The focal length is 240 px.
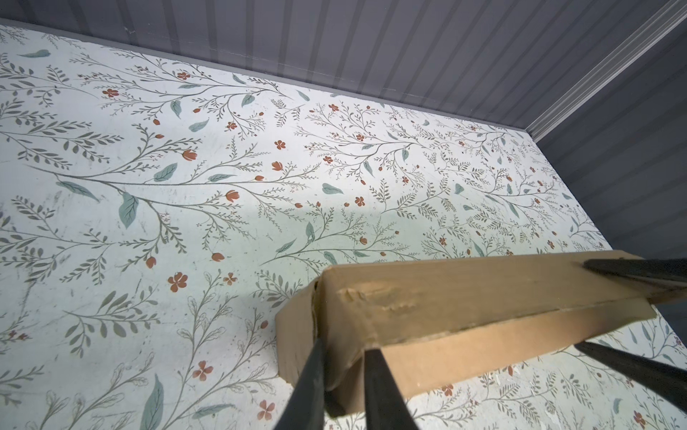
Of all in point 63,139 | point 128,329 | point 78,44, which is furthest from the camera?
point 78,44

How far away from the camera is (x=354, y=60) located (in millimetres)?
477

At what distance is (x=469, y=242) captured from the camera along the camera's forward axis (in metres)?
0.395

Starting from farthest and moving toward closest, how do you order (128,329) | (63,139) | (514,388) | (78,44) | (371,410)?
1. (78,44)
2. (514,388)
3. (63,139)
4. (128,329)
5. (371,410)

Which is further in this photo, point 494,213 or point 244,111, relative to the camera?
point 494,213

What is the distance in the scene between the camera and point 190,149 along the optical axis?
1.002 ft

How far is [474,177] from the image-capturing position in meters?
0.492

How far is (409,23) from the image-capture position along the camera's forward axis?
1.444 ft

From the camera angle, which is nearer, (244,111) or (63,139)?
(63,139)

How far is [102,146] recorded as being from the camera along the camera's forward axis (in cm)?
27.0

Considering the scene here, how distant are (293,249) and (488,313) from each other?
223 mm

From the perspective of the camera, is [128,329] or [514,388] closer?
[128,329]

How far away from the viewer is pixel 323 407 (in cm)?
8.0

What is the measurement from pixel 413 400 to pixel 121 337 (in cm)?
27.5

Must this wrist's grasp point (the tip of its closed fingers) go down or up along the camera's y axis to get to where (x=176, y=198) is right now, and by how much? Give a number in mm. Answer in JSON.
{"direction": "up", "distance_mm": 68}

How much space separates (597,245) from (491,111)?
0.387 meters

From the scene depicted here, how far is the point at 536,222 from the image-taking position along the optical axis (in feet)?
1.594

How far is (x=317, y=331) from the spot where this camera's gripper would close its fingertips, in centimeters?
1.3

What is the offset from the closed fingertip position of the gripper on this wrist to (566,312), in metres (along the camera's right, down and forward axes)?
(0.103, -0.009, 0.017)

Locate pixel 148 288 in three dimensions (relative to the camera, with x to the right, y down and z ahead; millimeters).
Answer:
(-179, 63, 221)

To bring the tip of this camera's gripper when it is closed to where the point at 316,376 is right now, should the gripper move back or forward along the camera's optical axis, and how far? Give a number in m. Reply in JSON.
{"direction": "back", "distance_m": 0.020}

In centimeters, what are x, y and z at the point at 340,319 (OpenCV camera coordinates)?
(-0.1, 3.5, 8.6)

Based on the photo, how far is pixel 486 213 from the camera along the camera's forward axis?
1.466ft

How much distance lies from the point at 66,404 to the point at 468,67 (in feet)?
2.428

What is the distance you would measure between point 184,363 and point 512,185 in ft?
2.037

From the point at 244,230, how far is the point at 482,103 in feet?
2.183

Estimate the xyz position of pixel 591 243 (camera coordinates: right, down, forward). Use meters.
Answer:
(0.531, 0.058, 0.517)
